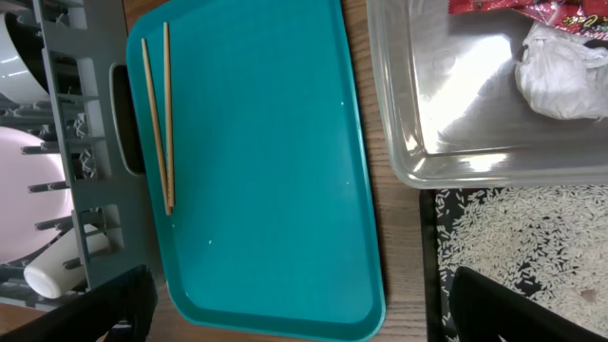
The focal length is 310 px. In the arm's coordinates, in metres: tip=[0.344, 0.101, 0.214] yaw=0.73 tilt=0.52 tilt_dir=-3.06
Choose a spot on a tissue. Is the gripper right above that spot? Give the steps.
Tissue: pixel (560, 77)
Where the gripper would land: (396, 181)
Gap right in the image: about 0.108 m
Gap up in the image: about 0.085 m
Image right, in the arm's axes = (cos(yaw), sin(yaw)) = (cos(0.73), sin(0.73)) = (0.745, 0.667)
Image up, in the arm's axes = (-sin(yaw), cos(yaw)) = (-0.667, 0.745)
Move = gap right * image right + gap up * image up = 0.108 * (0.745, 0.667) + 0.085 * (-0.667, 0.745) = (0.024, 0.135) m
New position = tip + move = (0.344, 0.101) + (0.024, 0.135) = (0.368, 0.236) m
Length of the move = sqrt(0.024^2 + 0.135^2) = 0.137 m
Lined up (within 0.02 m)? 0.137 >= 0.02, so no
